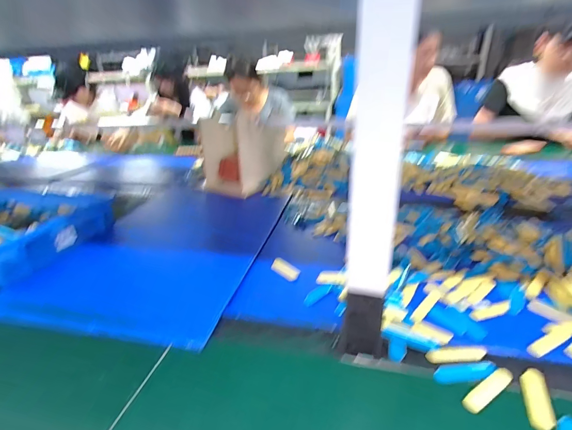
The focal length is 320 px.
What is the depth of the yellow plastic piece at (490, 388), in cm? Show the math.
Opposite edges: (466, 409), (508, 370)
True size ~ 5.8 cm
Size in the image = sqrt((508 - 466)**2 + (409 - 370)**2) = 57 px
Depth = focal length * true size / size in the image = 320 * 5.8 / 57 = 32.6 cm
